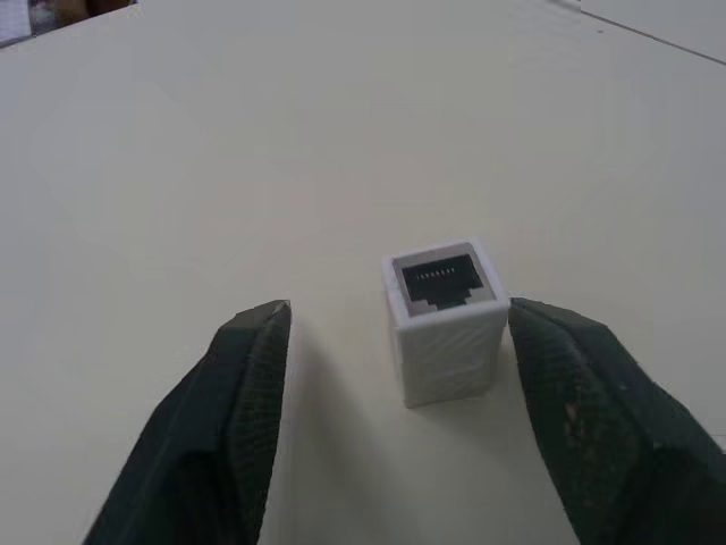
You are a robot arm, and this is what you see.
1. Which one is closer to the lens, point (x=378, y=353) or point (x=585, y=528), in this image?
Point (x=585, y=528)
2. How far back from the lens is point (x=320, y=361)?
0.11 meters
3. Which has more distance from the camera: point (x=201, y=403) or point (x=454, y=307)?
Point (x=454, y=307)
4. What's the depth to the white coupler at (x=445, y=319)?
0.08 meters
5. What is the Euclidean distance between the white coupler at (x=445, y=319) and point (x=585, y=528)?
0.04 meters
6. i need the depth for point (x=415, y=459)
0.10 meters
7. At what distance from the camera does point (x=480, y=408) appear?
0.10 meters
